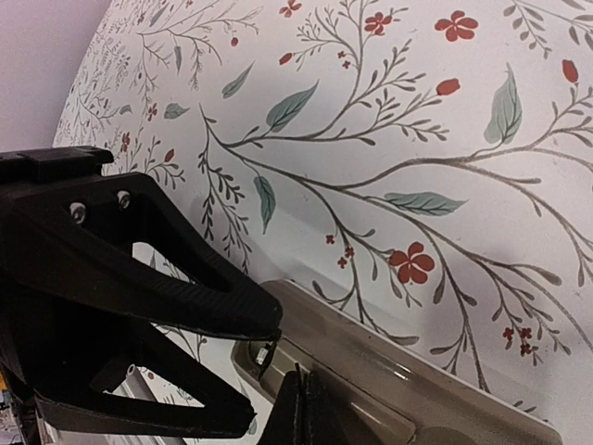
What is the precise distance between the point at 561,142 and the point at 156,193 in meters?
0.142

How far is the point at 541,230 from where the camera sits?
3.19 inches

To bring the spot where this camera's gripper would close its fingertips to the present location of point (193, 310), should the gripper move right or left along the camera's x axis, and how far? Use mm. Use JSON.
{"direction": "left", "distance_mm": 27}

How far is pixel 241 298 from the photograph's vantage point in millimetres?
83

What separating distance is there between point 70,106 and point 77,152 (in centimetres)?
44.0

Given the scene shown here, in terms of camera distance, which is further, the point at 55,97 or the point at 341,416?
the point at 55,97

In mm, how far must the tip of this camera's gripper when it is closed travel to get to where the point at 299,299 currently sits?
30

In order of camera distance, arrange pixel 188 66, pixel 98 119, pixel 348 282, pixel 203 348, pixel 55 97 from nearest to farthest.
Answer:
pixel 348 282, pixel 203 348, pixel 188 66, pixel 98 119, pixel 55 97

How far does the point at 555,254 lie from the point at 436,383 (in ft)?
0.183

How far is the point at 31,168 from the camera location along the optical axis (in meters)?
0.077

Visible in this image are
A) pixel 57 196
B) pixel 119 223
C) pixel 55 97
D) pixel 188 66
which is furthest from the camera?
pixel 55 97

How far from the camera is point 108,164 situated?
258mm

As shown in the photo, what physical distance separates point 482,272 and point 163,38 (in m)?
0.286

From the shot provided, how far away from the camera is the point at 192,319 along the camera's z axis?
0.072 meters

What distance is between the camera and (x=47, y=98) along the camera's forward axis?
0.428 metres

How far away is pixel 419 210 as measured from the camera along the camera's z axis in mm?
106

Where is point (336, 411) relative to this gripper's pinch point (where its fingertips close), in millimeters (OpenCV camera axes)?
(11, 8, -6)

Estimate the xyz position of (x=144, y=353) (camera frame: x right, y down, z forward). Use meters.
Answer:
(-0.067, 0.058, 0.118)

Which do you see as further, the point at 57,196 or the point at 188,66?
the point at 188,66

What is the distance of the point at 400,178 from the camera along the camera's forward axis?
11.0cm

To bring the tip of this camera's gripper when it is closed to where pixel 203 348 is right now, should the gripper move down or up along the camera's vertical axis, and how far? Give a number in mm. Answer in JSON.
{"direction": "down", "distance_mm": 19}

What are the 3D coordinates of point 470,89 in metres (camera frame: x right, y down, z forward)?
(0.063, -0.048, 0.097)

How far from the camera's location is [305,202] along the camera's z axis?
0.434 ft

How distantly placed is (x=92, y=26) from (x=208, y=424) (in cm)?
62.9

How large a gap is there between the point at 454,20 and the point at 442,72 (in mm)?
26

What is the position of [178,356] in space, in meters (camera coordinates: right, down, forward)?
(-0.049, 0.056, 0.115)

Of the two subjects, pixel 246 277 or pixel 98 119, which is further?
pixel 98 119
